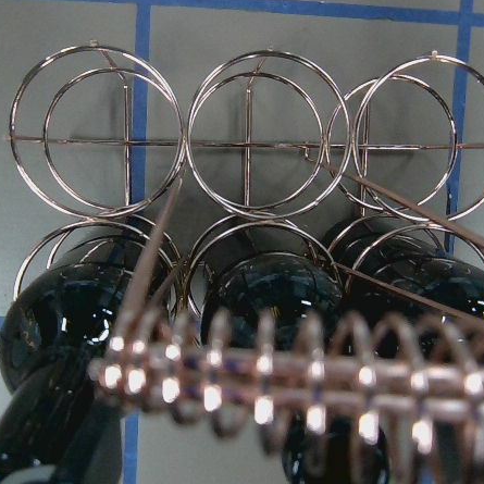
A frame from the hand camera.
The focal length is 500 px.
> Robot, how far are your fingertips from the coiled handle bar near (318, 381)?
Estimated at 3.7 centimetres.
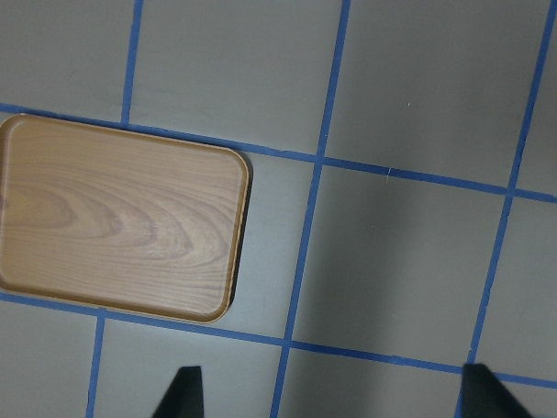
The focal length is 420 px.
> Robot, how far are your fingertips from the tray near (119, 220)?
Estimated at 44.2 centimetres.
